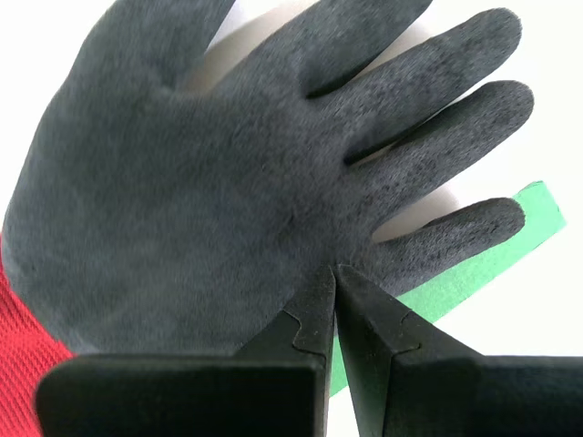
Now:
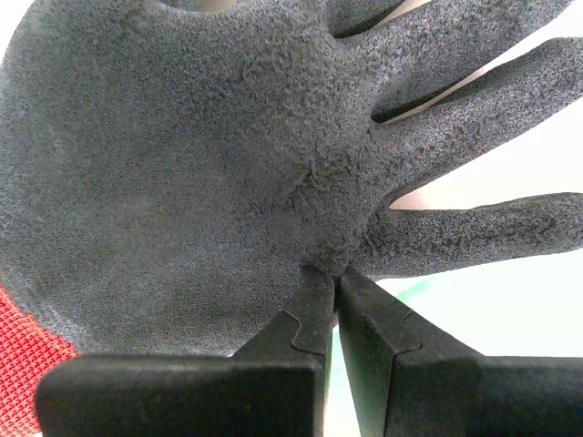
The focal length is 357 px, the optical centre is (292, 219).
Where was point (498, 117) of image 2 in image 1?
[450, 153]
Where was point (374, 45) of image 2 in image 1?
[340, 106]
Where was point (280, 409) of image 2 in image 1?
on the gripper
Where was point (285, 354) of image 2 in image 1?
on the gripper
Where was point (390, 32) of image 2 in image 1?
[353, 92]
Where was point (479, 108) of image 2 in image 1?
[433, 147]
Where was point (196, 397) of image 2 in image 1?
on the gripper
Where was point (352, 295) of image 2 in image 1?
on the gripper
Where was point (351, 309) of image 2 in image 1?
on the gripper
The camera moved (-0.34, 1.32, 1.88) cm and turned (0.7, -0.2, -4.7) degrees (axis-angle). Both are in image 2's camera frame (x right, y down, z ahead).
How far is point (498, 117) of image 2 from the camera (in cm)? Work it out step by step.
Same point in image 1: (450, 153)
Lens distortion: small
With the camera's turn undone = (450, 153) rotated by (-0.7, 0.2, 4.7) degrees = (456, 171)
Parallax in y = 171 - 117 = 54 px
Pixels from centre = 171 - 219 = -48 px
Depth = (focal length * move down - pixels from centre * move ahead) / parallax = (357 * 1.32 - (-48) * 1.88) / 54 = (471.24 - (-90.24)) / 54 = 561.48 / 54 = 10.4 cm
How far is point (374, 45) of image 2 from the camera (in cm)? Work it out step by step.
Same point in image 1: (340, 106)
Lens distortion: small
With the camera's turn undone = (340, 106) rotated by (-0.7, 0.2, 4.7) degrees = (350, 115)
Parallax in y = 115 - 45 = 70 px
Pixels from centre = 115 - 219 = -104 px
Depth = (focal length * move down - pixels from centre * move ahead) / parallax = (357 * 1.32 - (-104) * 1.88) / 70 = (471.24 - (-195.52)) / 70 = 666.76 / 70 = 9.5 cm
